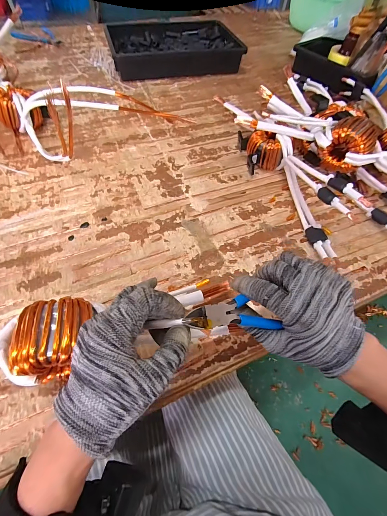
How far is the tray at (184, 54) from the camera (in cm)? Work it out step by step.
Endpoints: (111, 53), (245, 44)
Real size: about 40.5 cm
Size in the image = sqrt((245 - 111)^2 + (53 - 44)^2) = 134 px
Focal length: about 250 px
Depth = focal length * real size / size in the image = 250 * 40.5 / 134 = 75.6 cm
